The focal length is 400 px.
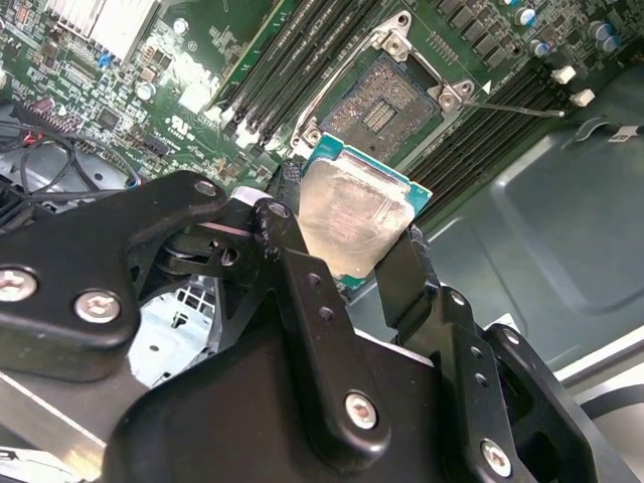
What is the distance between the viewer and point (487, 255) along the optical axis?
24.3cm

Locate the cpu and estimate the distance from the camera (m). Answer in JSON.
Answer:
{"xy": [352, 213], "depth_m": 0.142}

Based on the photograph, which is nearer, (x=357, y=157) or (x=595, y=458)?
(x=595, y=458)

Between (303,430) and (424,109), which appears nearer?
(303,430)

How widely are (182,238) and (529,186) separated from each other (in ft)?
0.748

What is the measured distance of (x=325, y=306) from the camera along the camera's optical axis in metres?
0.081

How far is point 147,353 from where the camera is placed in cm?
26.0

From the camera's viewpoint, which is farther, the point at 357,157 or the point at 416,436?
the point at 357,157

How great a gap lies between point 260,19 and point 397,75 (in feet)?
0.277

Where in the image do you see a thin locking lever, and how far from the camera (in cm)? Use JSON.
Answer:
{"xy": [513, 107], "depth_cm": 24.2}

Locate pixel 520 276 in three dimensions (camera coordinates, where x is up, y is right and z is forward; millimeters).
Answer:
(-20, 108, 215)

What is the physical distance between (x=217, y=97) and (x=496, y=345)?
0.184 meters

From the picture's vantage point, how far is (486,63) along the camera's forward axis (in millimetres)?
231

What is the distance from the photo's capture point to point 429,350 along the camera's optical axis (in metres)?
0.101

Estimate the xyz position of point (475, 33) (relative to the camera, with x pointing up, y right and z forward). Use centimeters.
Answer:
(11.4, 8.6, 21.9)

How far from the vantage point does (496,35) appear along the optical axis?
0.730 ft

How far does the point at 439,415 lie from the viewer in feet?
0.259

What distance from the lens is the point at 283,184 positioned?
13.0 cm

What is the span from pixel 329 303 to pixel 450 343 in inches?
1.31
